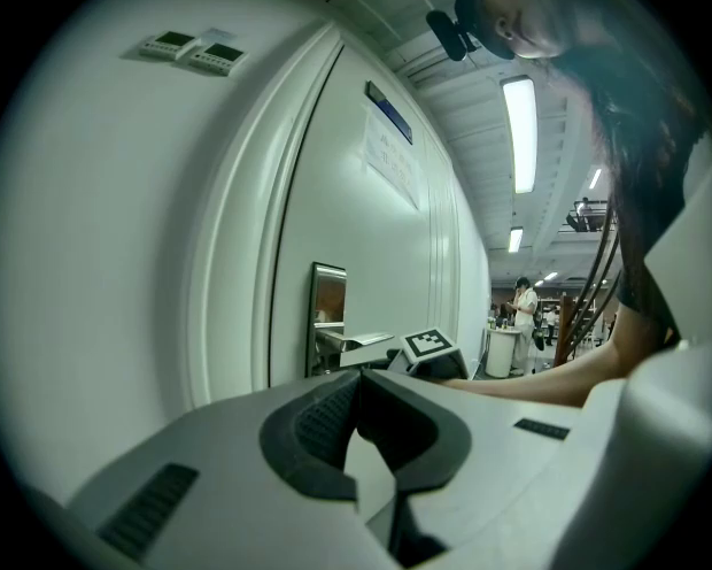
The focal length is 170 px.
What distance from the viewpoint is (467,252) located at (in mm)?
1324

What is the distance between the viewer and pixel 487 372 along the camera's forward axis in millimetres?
2165

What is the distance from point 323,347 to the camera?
28.0 centimetres

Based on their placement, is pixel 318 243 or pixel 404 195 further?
pixel 404 195

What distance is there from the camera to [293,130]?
0.240m

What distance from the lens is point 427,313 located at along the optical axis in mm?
624

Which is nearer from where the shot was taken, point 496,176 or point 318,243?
point 318,243

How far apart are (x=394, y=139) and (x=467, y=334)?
5.287 ft

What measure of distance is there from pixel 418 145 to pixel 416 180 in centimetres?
24.7

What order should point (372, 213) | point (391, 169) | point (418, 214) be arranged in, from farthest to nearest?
point (418, 214), point (391, 169), point (372, 213)

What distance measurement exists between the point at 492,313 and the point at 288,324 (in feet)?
13.470

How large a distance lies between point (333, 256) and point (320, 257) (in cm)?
2.7

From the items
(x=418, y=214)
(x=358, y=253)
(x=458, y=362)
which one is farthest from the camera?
(x=418, y=214)

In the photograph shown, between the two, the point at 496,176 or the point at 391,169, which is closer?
the point at 391,169

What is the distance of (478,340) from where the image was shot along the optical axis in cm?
199.3

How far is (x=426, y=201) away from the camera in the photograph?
2.107 ft

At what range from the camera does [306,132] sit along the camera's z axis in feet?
0.859

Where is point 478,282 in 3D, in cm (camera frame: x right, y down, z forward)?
(143.9, -3.6, 178.9)

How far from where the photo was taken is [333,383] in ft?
0.281

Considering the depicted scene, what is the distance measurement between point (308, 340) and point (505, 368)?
10.551ft

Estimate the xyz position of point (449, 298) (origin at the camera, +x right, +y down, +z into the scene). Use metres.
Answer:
(0.484, 0.068, 0.830)

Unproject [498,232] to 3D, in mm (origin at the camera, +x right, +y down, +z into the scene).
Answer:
(2616, -968, 2569)

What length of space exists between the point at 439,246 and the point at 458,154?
1.412 m
